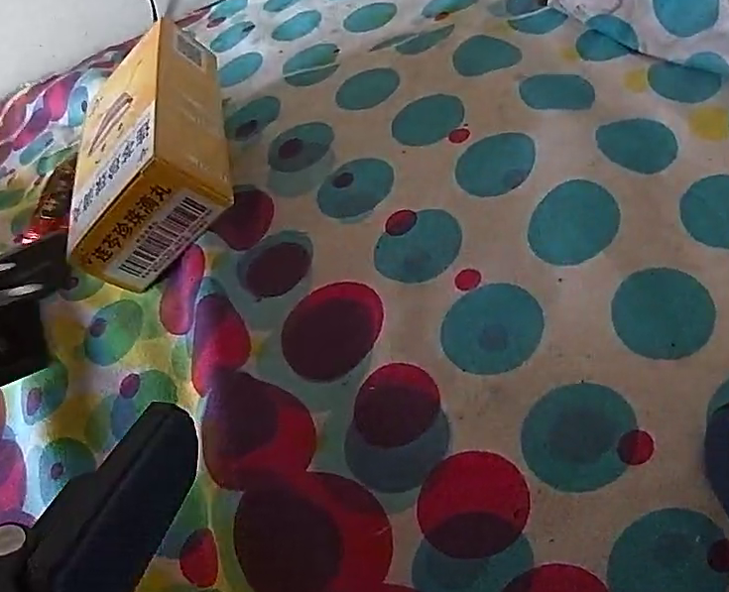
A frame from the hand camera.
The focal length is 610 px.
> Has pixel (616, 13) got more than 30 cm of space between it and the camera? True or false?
False
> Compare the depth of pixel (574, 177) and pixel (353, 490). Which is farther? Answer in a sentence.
That would be pixel (574, 177).
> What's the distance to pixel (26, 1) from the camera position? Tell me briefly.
Around 31.0 cm.
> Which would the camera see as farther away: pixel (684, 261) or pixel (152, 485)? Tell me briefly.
Probably pixel (684, 261).
